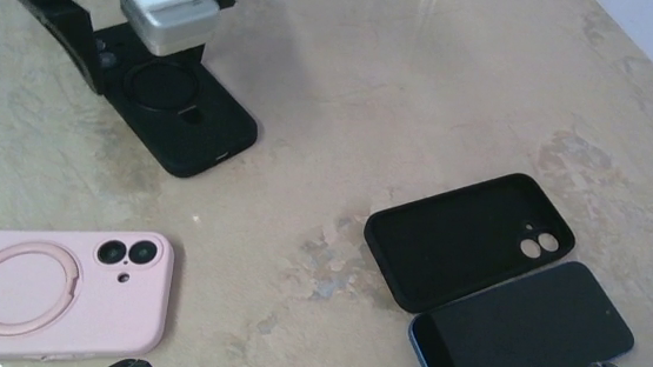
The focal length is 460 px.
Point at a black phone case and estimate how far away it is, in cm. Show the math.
Pixel: (444, 247)
Opposite edges: (451, 191), (488, 286)
Size in the image = √((488 - 451)² + (286 - 191)²) = 102 px
True size ≈ 7.7 cm
Distance = focal length × true size / size in the image = 460 × 7.7 / 102 = 34.7 cm
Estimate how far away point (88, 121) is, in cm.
33.4
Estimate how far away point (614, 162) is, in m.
0.409
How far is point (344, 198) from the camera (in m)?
0.339
